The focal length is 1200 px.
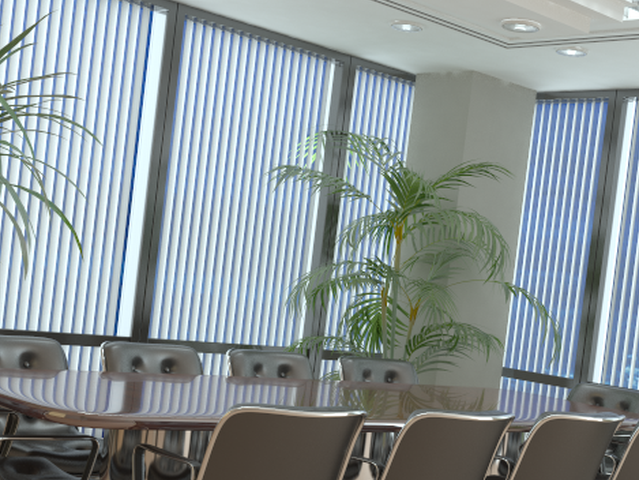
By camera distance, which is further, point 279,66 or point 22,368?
point 279,66

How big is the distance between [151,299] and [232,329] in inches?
33.0

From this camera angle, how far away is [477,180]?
9361 mm

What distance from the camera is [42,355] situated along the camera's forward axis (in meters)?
6.06

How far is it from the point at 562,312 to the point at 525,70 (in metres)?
1.98

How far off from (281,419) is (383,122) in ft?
19.1

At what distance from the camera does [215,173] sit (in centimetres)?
868

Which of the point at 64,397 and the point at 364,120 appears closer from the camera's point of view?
the point at 64,397

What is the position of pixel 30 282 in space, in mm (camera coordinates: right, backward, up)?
(-1840, -7736, -279)

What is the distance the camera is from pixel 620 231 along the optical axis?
30.4 feet

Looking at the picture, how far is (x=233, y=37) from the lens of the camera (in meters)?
8.64

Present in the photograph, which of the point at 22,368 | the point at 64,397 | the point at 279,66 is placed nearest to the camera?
the point at 64,397

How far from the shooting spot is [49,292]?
779 centimetres

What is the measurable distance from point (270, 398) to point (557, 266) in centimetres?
476

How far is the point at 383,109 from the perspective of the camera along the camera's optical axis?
9.71 meters

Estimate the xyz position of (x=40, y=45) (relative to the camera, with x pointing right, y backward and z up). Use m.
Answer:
(-1.74, -7.66, 1.20)

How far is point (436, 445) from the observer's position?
15.6 feet

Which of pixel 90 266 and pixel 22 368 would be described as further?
pixel 90 266

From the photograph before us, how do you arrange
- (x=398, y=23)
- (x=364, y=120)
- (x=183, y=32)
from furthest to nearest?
(x=364, y=120) → (x=183, y=32) → (x=398, y=23)

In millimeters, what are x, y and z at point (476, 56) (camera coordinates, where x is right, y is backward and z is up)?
(1130, -8721, 1313)

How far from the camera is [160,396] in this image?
16.6 feet

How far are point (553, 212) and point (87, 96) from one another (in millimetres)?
3907

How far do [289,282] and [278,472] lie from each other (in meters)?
4.95
